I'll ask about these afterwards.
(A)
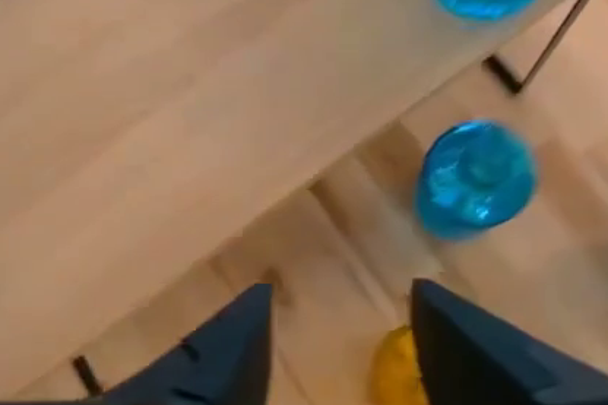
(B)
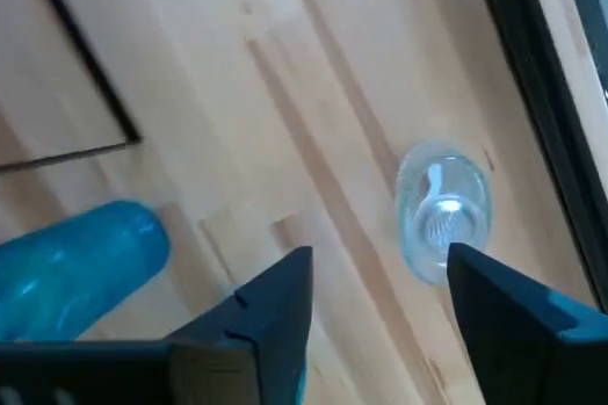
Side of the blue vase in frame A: right.
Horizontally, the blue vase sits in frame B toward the left.
